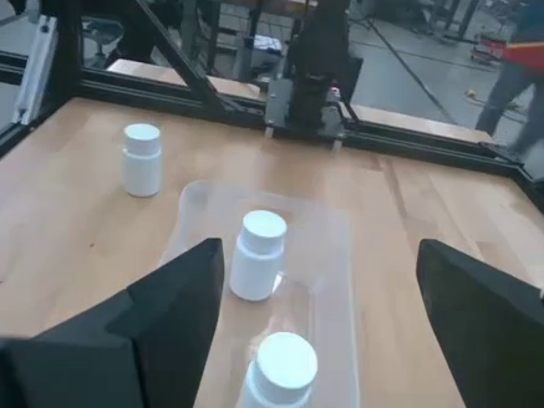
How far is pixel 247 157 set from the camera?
550 millimetres

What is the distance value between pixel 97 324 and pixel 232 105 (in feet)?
1.884

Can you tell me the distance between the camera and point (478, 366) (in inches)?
3.14

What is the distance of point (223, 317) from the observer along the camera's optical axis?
33.0 centimetres

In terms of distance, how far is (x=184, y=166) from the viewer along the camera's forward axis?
50.4 centimetres

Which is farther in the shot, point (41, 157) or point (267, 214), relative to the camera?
point (41, 157)

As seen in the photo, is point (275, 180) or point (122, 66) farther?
point (122, 66)

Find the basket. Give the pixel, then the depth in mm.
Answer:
[319,299], 364 mm

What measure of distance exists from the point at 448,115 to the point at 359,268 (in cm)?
356.5

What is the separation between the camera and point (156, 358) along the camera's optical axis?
64 mm

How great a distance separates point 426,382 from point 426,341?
0.135ft

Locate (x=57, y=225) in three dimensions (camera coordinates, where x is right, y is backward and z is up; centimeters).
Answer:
(-19.9, -38.1, -2.0)

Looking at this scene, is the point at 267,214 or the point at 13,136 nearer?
the point at 267,214

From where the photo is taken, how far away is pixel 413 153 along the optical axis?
64.2 centimetres

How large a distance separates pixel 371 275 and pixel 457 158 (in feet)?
1.143

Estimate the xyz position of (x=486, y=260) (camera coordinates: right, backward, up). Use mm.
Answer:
(250, -458, -66)

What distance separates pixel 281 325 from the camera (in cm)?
33.4

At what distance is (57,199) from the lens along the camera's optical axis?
1.350 feet
